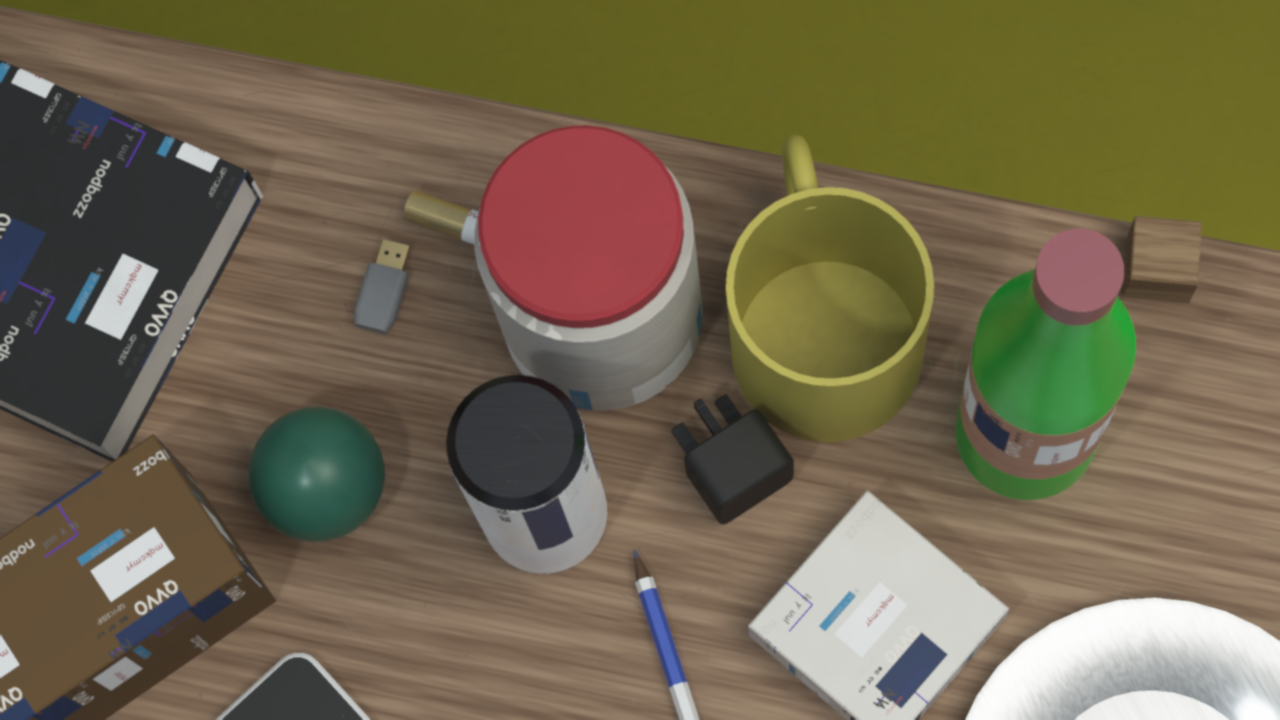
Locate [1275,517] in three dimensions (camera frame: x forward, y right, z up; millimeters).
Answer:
(1155, 266, -66)

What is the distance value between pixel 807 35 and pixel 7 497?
949 millimetres

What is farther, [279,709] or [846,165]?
[846,165]

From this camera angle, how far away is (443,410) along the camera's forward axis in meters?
1.19

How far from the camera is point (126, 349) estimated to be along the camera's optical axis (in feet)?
3.82

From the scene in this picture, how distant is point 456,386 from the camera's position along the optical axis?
1189mm

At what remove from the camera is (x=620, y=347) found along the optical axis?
1.09 m

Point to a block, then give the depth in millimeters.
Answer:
(1162, 259), 1158 millimeters

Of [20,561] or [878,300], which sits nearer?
[20,561]

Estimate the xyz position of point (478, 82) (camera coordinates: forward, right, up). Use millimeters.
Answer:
(2003, -117, 201)

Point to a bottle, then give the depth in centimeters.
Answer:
[1047,369], 100.4 centimeters

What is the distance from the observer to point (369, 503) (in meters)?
1.14

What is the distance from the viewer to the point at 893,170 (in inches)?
77.49

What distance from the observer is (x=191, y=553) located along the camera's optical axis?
1103 mm

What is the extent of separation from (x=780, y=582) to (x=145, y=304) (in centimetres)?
29.3

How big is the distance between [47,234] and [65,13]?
895 millimetres

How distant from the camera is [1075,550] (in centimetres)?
115.6

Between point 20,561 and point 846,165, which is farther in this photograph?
point 846,165

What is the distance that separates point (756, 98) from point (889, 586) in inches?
35.58
